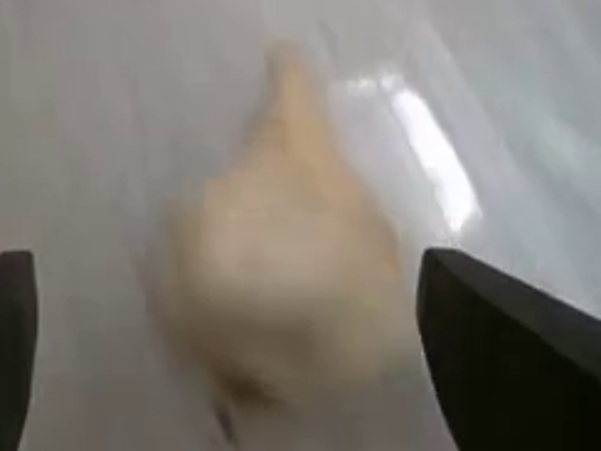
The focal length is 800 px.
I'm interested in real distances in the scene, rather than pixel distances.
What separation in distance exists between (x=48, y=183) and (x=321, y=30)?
0.07 metres

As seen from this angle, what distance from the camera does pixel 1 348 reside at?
8.5cm

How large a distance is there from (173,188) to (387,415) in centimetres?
6.6

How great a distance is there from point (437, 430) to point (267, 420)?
1.33 inches

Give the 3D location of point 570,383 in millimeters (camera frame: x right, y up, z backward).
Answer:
(24, -14, -80)

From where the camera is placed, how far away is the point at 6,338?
87 millimetres

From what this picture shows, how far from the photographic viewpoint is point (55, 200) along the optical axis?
18.2 centimetres

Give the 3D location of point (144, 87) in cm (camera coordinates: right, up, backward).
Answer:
(-3.7, 3.3, -18.5)

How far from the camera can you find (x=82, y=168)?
183mm

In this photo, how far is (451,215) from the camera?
0.581ft

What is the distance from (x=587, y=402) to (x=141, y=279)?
117mm

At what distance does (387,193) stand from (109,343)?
70 millimetres

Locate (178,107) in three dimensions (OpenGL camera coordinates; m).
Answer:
(-0.029, 0.028, -0.184)

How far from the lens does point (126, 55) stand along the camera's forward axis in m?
0.19

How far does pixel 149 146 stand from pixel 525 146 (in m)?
0.08

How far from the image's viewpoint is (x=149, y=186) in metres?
0.18

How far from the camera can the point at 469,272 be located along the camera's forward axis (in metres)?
0.10

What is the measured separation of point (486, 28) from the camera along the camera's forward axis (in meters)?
0.18
